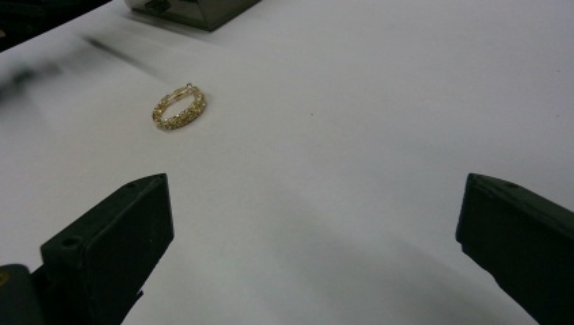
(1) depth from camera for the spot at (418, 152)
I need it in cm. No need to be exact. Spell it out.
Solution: sixteen centimetres
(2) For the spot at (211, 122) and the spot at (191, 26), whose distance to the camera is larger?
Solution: the spot at (191, 26)
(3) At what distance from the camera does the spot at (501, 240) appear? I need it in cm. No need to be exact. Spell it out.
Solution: seven centimetres
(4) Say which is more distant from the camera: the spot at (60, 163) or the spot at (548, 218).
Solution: the spot at (60, 163)
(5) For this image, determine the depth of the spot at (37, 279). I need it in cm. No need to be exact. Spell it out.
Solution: five centimetres
